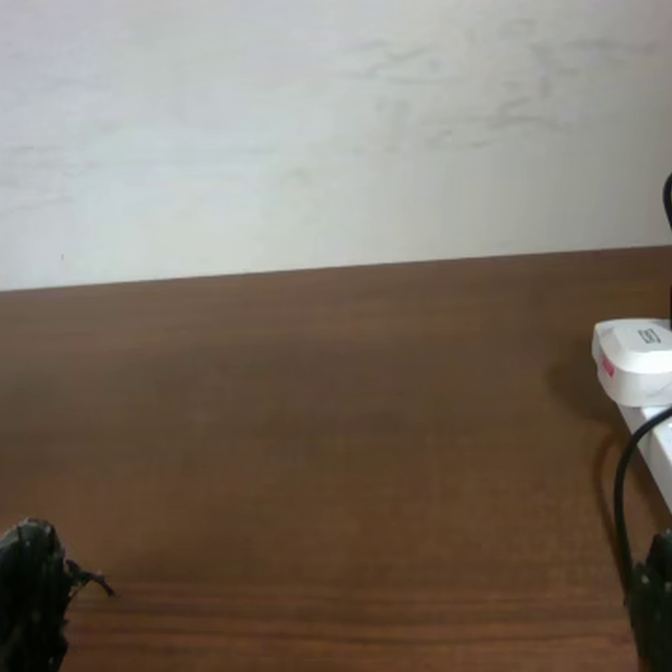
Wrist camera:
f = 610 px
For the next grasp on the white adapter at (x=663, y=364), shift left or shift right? Going by the photo, right.
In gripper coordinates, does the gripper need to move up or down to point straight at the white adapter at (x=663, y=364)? It's down.
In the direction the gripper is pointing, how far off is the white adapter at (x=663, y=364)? 226 mm or so.
